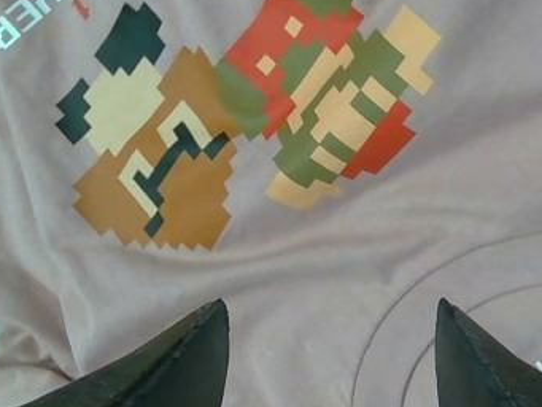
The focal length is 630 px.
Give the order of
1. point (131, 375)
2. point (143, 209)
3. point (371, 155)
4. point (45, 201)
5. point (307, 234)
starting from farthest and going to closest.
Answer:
1. point (45, 201)
2. point (143, 209)
3. point (307, 234)
4. point (371, 155)
5. point (131, 375)

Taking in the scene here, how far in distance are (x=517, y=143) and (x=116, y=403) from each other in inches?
7.70

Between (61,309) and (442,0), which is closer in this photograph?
(442,0)

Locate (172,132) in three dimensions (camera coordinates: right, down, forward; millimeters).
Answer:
(-46, -33, 308)

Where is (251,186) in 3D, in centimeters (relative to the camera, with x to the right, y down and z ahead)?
(-0.8, -0.7, 28.8)

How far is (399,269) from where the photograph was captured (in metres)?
0.268

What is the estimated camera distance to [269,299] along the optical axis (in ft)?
0.991

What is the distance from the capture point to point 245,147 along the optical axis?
0.946ft

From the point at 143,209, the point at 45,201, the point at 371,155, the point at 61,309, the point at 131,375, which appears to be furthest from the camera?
the point at 61,309

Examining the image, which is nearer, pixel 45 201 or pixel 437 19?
pixel 437 19

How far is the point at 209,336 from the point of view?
0.130 meters

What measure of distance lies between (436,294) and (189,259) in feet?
0.405

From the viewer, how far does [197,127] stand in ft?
0.986

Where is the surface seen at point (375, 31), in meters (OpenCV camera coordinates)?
(0.043, -0.069, 0.253)

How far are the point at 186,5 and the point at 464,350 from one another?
234 millimetres

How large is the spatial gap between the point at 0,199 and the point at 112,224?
0.086m

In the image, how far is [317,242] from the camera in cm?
28.5

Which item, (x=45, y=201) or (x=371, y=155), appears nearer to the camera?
(x=371, y=155)

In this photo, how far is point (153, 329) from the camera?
32.9 cm

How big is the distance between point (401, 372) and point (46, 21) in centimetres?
24.8

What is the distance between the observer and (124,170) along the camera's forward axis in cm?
32.3

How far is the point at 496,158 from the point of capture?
0.241 metres

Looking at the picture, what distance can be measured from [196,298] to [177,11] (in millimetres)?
136
